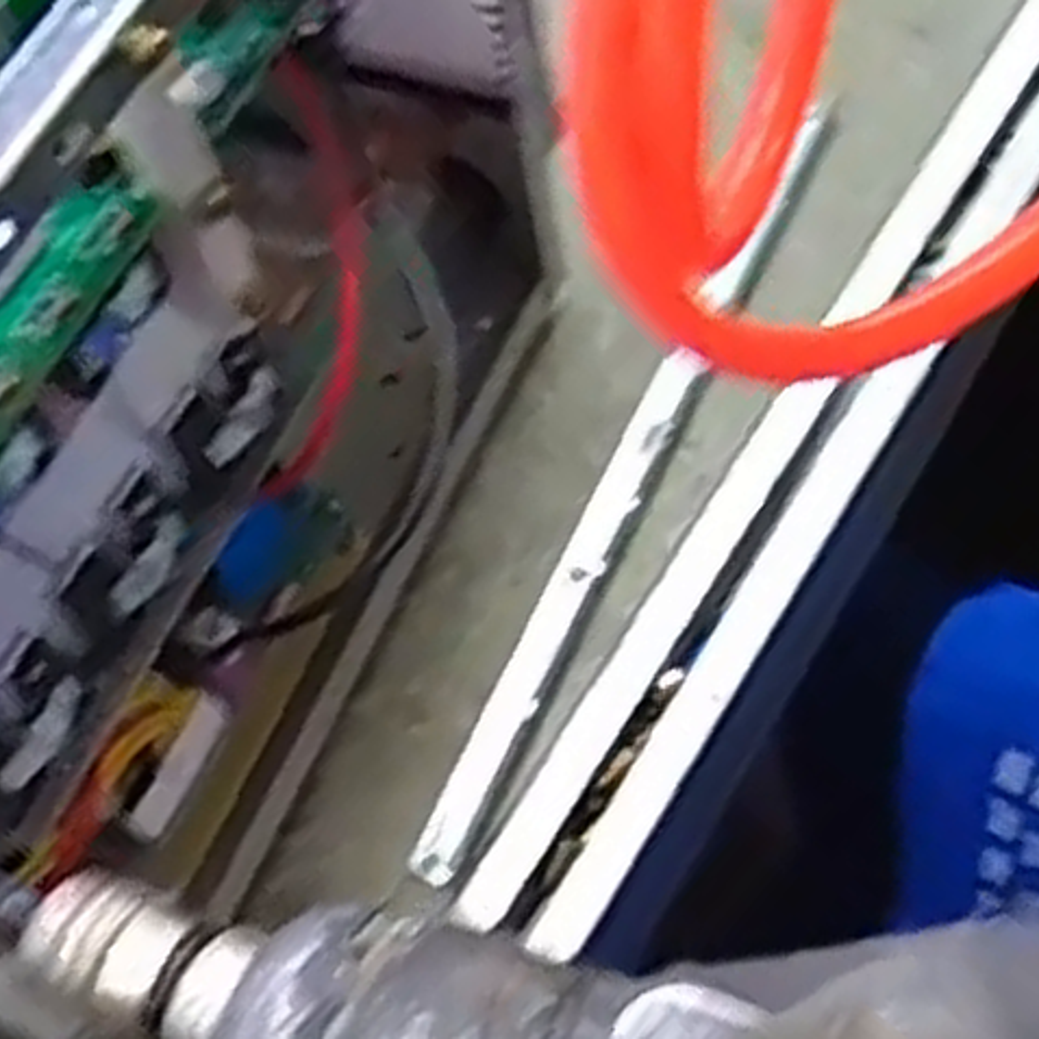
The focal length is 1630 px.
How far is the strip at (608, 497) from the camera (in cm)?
52.0
